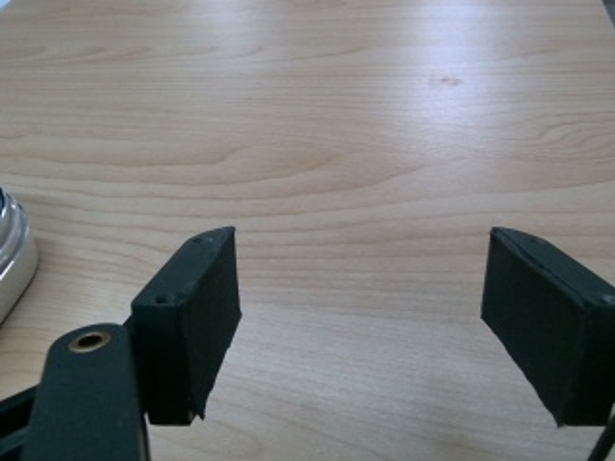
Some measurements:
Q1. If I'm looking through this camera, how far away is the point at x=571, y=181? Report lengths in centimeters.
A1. The camera is 17.3 centimeters from the point at x=571, y=181.

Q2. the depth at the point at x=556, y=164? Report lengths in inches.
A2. Roughly 7.1 inches.

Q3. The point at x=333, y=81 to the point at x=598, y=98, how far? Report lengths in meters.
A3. About 0.138 meters, straight-line.

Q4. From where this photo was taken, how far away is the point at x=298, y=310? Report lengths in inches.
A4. It's 6.1 inches away.

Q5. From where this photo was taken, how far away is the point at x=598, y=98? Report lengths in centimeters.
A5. The depth is 20.2 centimeters.

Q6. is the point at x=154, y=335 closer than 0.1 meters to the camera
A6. yes

